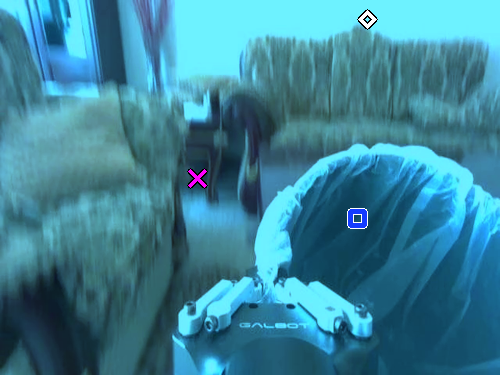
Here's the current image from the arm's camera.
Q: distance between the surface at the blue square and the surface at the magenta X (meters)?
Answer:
approx. 1.6 m
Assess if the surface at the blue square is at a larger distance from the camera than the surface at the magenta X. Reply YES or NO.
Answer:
NO
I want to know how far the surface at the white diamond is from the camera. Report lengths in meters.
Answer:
approx. 2.4 m
